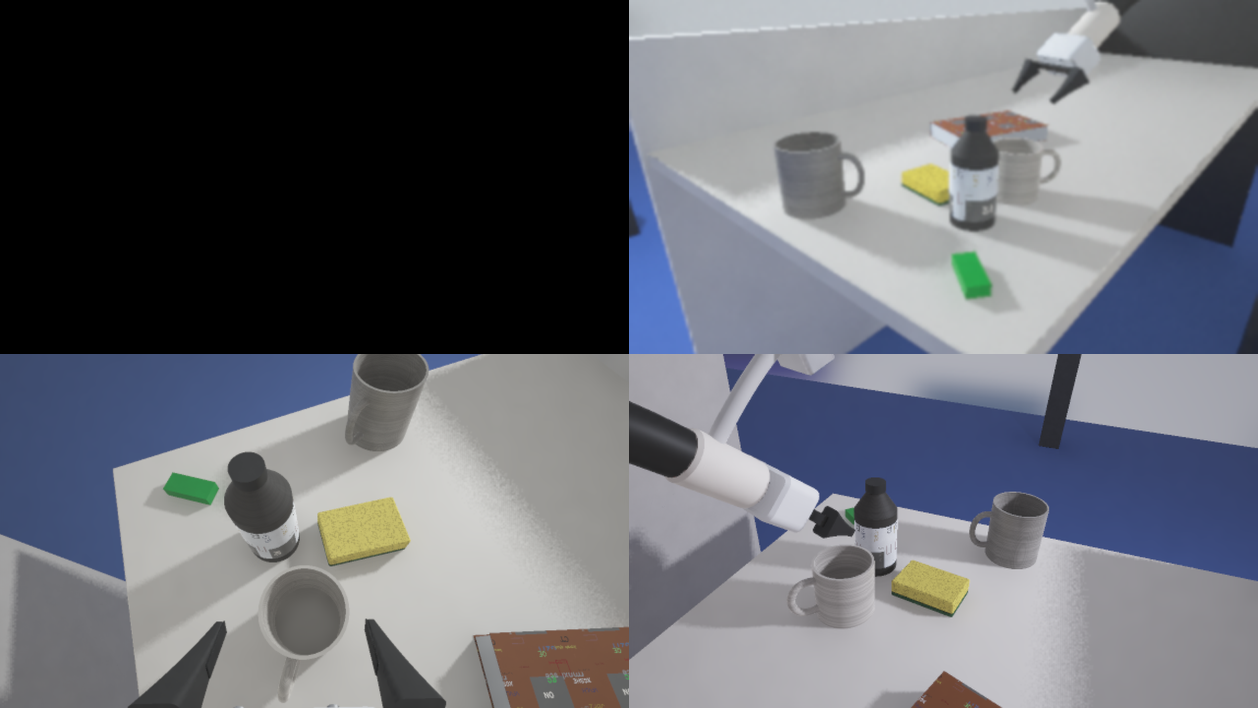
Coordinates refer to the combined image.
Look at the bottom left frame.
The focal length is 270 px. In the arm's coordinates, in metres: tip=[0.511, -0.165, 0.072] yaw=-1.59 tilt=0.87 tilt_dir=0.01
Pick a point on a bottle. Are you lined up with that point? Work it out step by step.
Bottle: at (261, 507)
Spot straight below the gripper: (306, 638)
Gap right in the picture ~ -0.033 m
Gap up in the picture ~ 0.100 m
Picture right, in the arm's axes = (cos(yaw), sin(yaw)) = (cos(-1.59), sin(-1.59)) = (-0.019, -1.000)
Picture up, in the arm's axes = (-sin(yaw), cos(yaw)) = (1.000, -0.019)
Move = gap right * picture right + gap up * picture up = -0.033 * (-0.019, -1.000) + 0.100 * (1.000, -0.019) = (0.101, 0.031) m
New position = tip + move = (0.511, -0.165) + (0.101, 0.031) = (0.612, -0.134) m
Length of the move = sqrt(0.101**2 + 0.031**2) = 0.106 m
Lined up (within 0.02 m)? 0.106 >= 0.02, so no
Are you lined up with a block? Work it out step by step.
Block: at (191, 488)
Spot straight below the gripper: (306, 638)
Gap right in the picture ~ -0.154 m
Gap up in the picture ~ 0.190 m
Picture right, in the arm's axes = (cos(yaw), sin(yaw)) = (cos(-1.59), sin(-1.59)) = (-0.019, -1.000)
Picture up, in the arm's axes = (-sin(yaw), cos(yaw)) = (1.000, -0.019)
Move = gap right * picture right + gap up * picture up = -0.154 * (-0.019, -1.000) + 0.190 * (1.000, -0.019) = (0.193, 0.150) m
New position = tip + move = (0.511, -0.165) + (0.193, 0.150) = (0.704, -0.015) m
Length of the move = sqrt(0.193**2 + 0.150**2) = 0.244 m
Lined up (within 0.02 m)? 0.244 >= 0.02, so no
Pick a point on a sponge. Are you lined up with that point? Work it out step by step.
Sponge: at (362, 531)
Spot straight below the gripper: (306, 638)
Gap right in the picture ~ 0.067 m
Gap up in the picture ~ 0.116 m
Picture right, in the arm's axes = (cos(yaw), sin(yaw)) = (cos(-1.59), sin(-1.59)) = (-0.019, -1.000)
Picture up, in the arm's axes = (-sin(yaw), cos(yaw)) = (1.000, -0.019)
Move = gap right * picture right + gap up * picture up = 0.067 * (-0.019, -1.000) + 0.116 * (1.000, -0.019) = (0.115, -0.069) m
New position = tip + move = (0.511, -0.165) + (0.115, -0.069) = (0.626, -0.234) m
Length of the move = sqrt(0.115**2 + (-0.069)**2) = 0.134 m
Lined up (within 0.02 m)? 0.134 >= 0.02, so no
